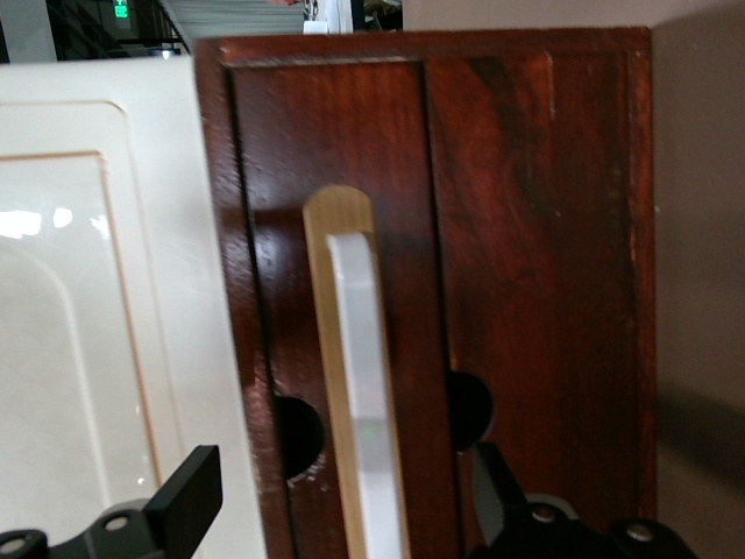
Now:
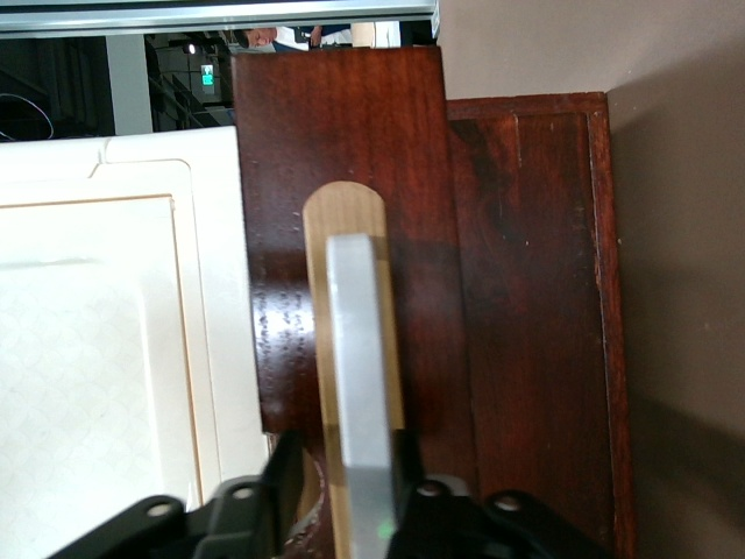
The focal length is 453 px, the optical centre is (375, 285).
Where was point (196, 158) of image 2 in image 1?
[131, 101]
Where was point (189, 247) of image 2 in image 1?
[131, 225]
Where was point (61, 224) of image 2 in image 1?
out of view
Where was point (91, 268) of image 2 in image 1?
out of view
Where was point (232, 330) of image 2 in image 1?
[197, 331]
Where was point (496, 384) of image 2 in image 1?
[519, 379]
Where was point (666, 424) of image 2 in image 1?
[714, 419]
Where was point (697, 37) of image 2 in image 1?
out of view
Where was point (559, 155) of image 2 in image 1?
[597, 105]
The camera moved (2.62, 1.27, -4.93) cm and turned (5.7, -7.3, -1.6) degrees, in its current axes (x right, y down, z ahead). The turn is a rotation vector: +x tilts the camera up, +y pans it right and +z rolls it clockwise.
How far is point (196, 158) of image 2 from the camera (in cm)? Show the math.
Match in image 1: (131, 101)
Lens distortion: small
With the camera's turn undone = (131, 101) rotated by (-5.7, 7.3, 1.6) degrees = (212, 155)
Parallax in x = 212 − 196 = 16 px
Pixels from centre = 212 − 375 = -163 px
Depth = (focal length × move right − pixels from centre × move ahead) ÷ parallax = (453 × 2.62 − (-163) × (-4.93)) ÷ 16 = (1186.86 − 803.59) ÷ 16 = 383.27 ÷ 16 = 24.0 cm
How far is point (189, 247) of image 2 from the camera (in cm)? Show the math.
Match in image 1: (131, 225)
Lens distortion: small
With the camera's turn undone = (131, 225) rotated by (-5.7, 7.3, 1.6) degrees = (204, 267)
Parallax in y = 267 − 247 = 20 px
Pixels from centre = 267 − 285 = -18 px
Depth = (focal length × move down − pixels from centre × move ahead) ÷ parallax = (453 × 1.27 − (-18) × (-4.93)) ÷ 20 = (575.31 − 88.74) ÷ 20 = 486.57 ÷ 20 = 24.3 cm
